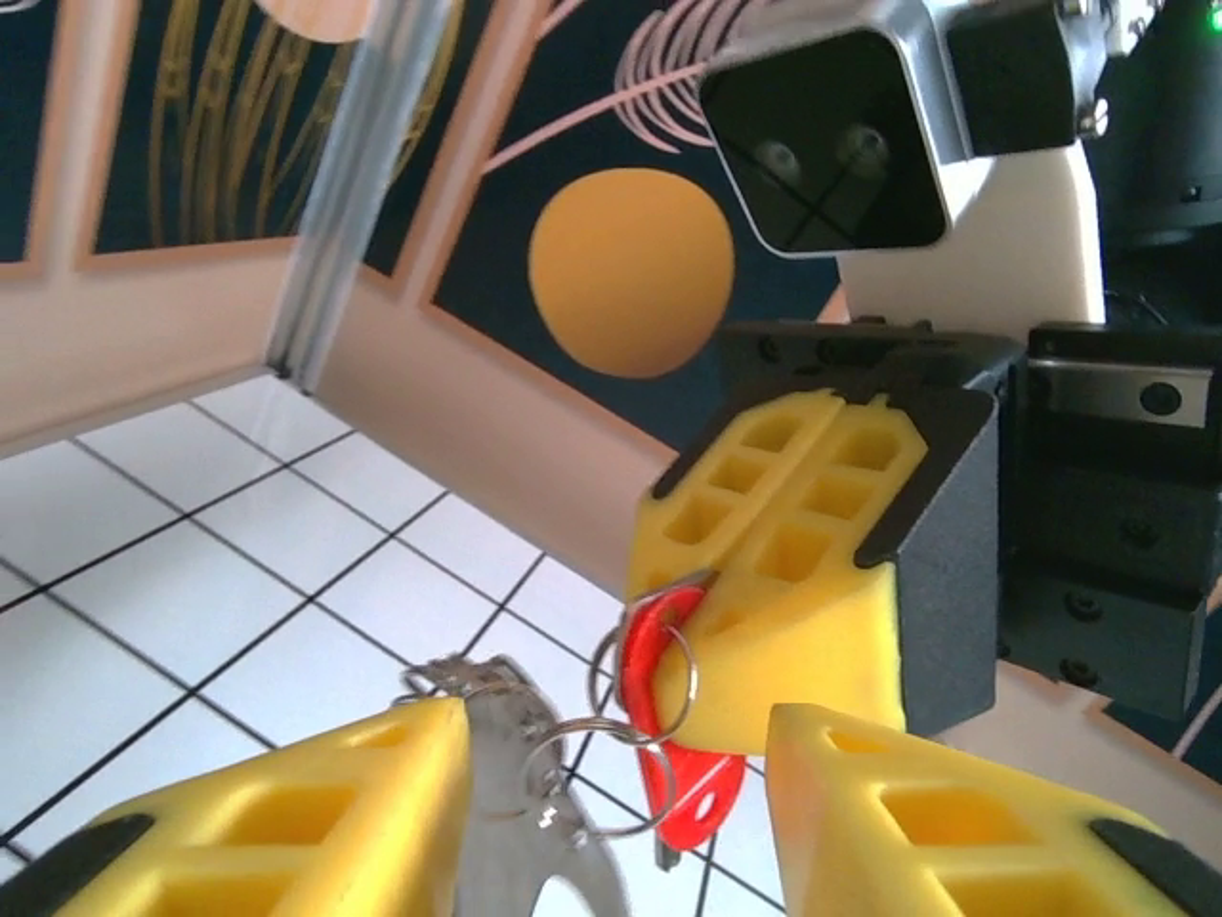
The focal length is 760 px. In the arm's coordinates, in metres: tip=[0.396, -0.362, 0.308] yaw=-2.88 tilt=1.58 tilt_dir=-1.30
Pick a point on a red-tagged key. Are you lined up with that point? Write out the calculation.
Red-tagged key: at (707, 774)
Spot straight below the gripper: below the picture
Gap right in the picture ≈ 0.024 m
Gap up in the picture ≈ 0.016 m
Picture right, in the arm's axes = (cos(yaw), sin(yaw)) = (cos(-2.88), sin(-2.88)) = (-0.966, -0.259)
Picture up, in the arm's axes = (-sin(yaw), cos(yaw)) = (0.259, -0.966)
Move = gap right × picture right + gap up × picture up = 0.024 × (-0.966, -0.259) + 0.016 × (0.259, -0.966) = (-0.019, -0.022) m
New position = tip + move = (0.396, -0.362) + (-0.019, -0.022) = (0.377, -0.384) m
Distance to move = √((-0.019)² + (-0.022)²) = 0.029 m
Lined up (within 0.02 m)? 0.029 ≥ 0.02, so no
